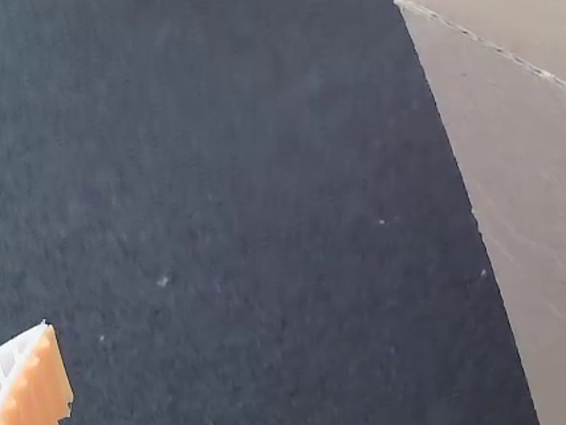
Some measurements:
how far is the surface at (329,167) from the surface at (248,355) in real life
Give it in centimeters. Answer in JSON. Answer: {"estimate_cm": 9.1}
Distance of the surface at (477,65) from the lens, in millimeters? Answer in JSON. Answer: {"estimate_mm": 154}
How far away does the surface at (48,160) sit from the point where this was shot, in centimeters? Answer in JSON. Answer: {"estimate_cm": 33.8}
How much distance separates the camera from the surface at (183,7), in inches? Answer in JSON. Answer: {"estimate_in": 14.7}
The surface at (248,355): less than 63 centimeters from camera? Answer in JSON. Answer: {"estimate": true}
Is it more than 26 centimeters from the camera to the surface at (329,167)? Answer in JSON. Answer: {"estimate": true}
